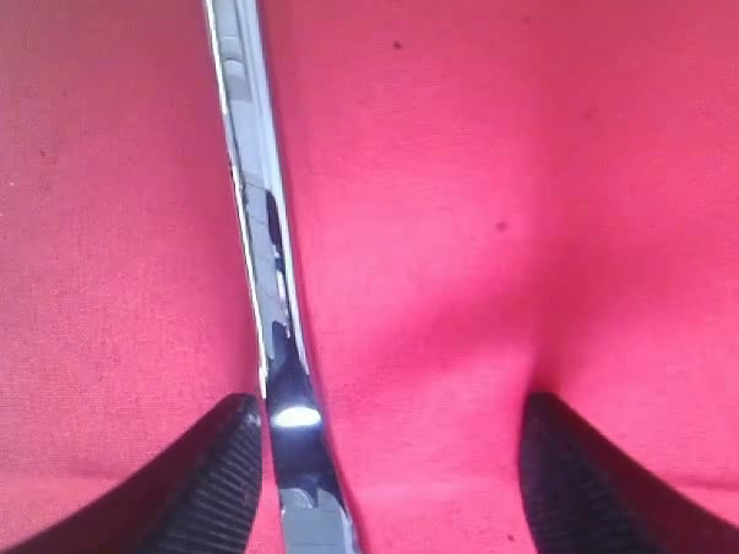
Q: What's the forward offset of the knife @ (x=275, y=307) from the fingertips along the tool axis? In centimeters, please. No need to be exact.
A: 1 cm more.
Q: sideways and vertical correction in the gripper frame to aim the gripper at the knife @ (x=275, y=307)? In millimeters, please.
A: Shift 24 mm left and 25 mm up.
